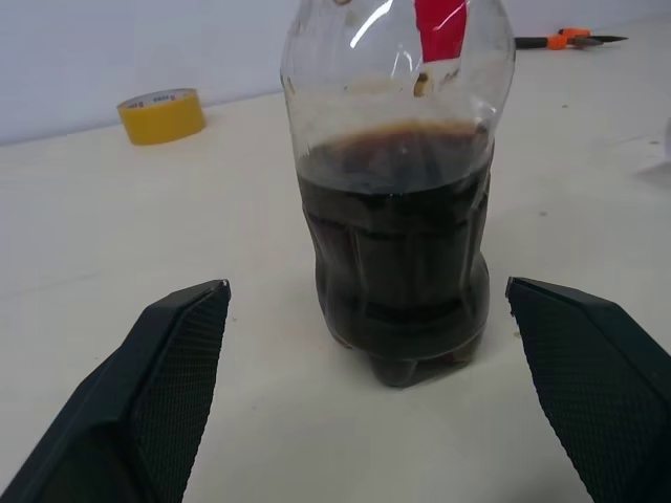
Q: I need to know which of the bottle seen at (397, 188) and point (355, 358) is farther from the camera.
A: point (355, 358)
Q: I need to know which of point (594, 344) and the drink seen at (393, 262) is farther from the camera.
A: the drink seen at (393, 262)
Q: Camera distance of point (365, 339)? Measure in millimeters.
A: 141 mm
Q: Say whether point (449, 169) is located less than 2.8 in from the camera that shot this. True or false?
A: false
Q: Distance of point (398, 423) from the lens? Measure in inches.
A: 5.6 in
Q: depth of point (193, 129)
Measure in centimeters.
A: 48.4 cm
